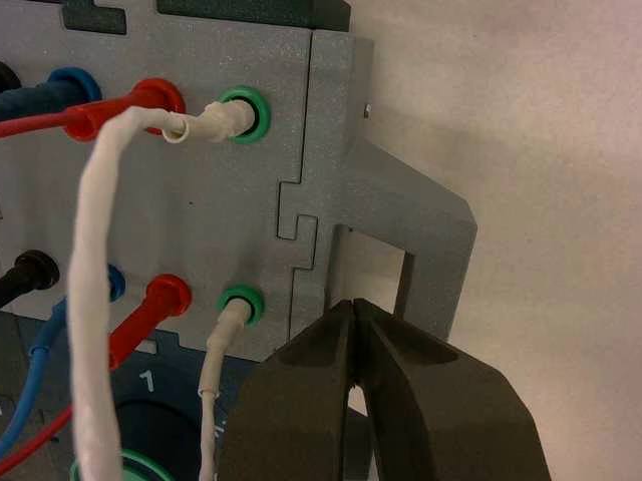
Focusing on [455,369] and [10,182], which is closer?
[455,369]

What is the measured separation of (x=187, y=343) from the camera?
0.139 meters

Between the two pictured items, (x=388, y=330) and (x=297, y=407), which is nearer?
(x=297, y=407)

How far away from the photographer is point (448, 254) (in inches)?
4.32

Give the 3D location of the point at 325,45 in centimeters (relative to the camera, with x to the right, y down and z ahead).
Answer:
(0.1, -4.3, 9.4)

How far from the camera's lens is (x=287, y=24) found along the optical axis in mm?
94

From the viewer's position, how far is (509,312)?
13.7 centimetres

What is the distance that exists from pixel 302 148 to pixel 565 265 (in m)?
0.087

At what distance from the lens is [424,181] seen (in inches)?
4.42

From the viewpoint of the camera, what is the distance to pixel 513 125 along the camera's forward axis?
0.115 m

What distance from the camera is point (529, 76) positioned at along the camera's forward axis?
0.359 feet

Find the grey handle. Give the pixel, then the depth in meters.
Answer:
(427, 234), 0.109 meters

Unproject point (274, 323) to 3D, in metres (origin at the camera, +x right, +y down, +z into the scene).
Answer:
(-0.014, 0.025, 0.129)

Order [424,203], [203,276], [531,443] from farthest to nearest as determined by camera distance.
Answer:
1. [203,276]
2. [424,203]
3. [531,443]

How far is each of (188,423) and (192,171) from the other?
0.095 m

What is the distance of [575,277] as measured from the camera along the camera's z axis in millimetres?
129

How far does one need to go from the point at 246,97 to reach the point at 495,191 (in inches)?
2.93

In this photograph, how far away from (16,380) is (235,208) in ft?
0.400
